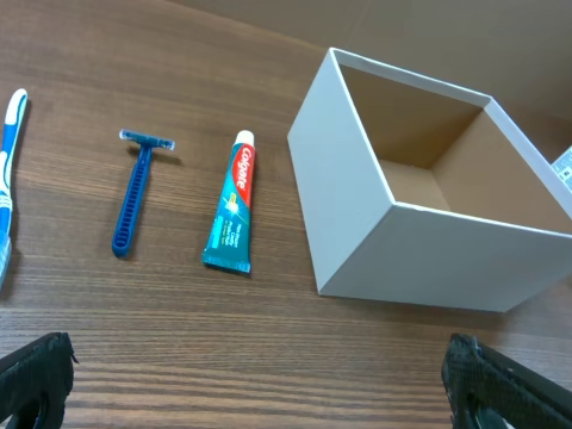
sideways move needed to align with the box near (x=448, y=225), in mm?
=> 113 right
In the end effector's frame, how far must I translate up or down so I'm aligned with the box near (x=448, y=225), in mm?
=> 35 down
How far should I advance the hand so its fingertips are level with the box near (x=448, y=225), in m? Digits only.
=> 0.135
